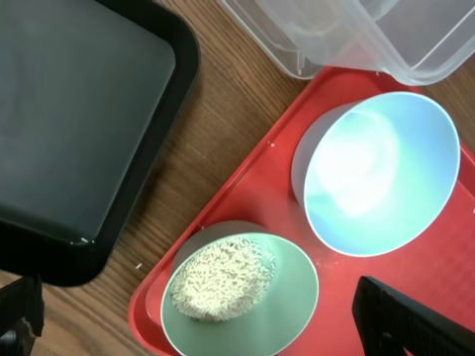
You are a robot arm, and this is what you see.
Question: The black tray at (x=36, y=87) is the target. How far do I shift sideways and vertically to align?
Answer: 10.7 cm left, then 3.4 cm up

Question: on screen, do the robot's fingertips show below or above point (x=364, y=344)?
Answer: Above

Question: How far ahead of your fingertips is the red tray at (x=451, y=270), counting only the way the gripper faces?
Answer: 17.9 cm

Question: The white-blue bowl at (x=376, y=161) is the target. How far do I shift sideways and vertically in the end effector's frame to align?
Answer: 14.7 cm right, then 3.2 cm down

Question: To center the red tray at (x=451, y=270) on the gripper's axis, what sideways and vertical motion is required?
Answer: 25.6 cm right, then 15.3 cm down

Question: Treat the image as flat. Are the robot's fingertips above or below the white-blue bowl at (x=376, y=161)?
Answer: Below

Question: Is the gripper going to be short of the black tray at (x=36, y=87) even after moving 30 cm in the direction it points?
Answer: No

